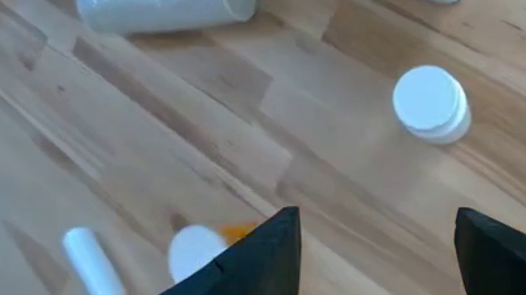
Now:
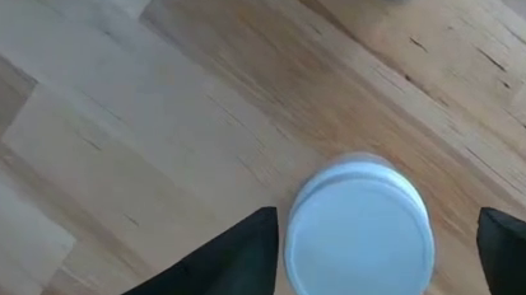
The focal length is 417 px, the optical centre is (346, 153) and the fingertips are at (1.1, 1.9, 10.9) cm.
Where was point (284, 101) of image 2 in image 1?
[396, 67]
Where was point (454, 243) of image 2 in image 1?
[499, 132]
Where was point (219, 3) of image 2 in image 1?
[359, 24]
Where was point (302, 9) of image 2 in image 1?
[404, 20]
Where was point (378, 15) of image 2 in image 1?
[444, 14]
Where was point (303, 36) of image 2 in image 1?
[406, 34]
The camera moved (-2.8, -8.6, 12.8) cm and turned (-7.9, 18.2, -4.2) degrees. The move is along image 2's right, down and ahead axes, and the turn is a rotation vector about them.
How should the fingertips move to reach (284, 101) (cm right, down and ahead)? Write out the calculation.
In image 1: (396, 67)
Lens distortion: small
With the camera's turn undone = (396, 67) rotated by (7.9, -18.2, 4.2) degrees = (270, 2)
Disparity in y = 2 − 101 = -99 px
Pixels from centre = 2 − 153 = -151 px
Depth = (focal length × move down − pixels from centre × move ahead) / disparity = (417 × (-8.6) − (-151) × 12.8) / (-99) = (-3586.2 − (-1932.8)) / (-99) = -1653.4 / (-99) = 16.7 cm
Right of the camera = (x − centre x) × depth / focal length = (284 − 346) × 16.7 / 417 = -2.5 cm
Down from the camera = (y − centre y) × depth / focal length = (101 − 153) × 16.7 / 417 = -2.1 cm
Offset = (right, down, depth) − fingertips = (-2.5, -2.1, 16.7) − (1.1, 1.9, 10.9) = (-3.6, -4.0, 5.8) cm
Between the fingers? no
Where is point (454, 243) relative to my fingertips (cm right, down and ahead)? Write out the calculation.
In image 1: (499, 132)
Lens distortion: small
With the camera's turn undone = (499, 132) rotated by (7.9, -18.2, 4.2) degrees = (364, 82)
Disparity in y = 82 − 243 = -161 px
Pixels from centre = 82 − 153 = -71 px
Depth = (focal length × move down − pixels from centre × move ahead) / disparity = (417 × (-8.6) − (-71) × 12.8) / (-161) = (-3586.2 − (-908.8)) / (-161) = -2677.4 / (-161) = 16.6 cm
Right of the camera = (x − centre x) × depth / focal length = (454 − 346) × 16.6 / 417 = 4.3 cm
Down from the camera = (y − centre y) × depth / focal length = (243 − 153) × 16.6 / 417 = 3.6 cm
Offset = (right, down, depth) − fingertips = (4.3, 3.6, 16.6) − (1.1, 1.9, 10.9) = (3.2, 1.7, 5.7) cm
Between the fingers? no
